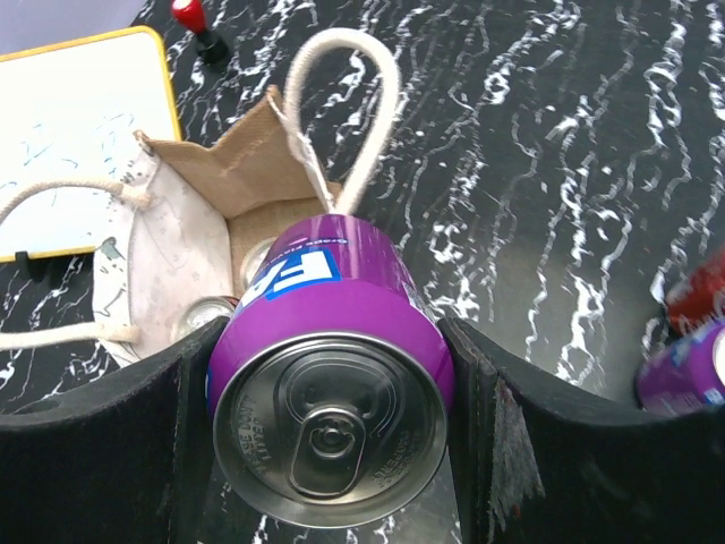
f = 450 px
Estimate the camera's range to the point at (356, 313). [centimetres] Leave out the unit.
10.6
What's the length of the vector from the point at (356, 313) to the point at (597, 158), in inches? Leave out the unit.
16.2
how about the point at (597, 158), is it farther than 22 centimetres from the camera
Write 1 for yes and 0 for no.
1
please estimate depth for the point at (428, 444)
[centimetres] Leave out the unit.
11.0
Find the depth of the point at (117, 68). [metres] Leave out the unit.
0.440
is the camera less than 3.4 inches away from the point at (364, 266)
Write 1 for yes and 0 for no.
0
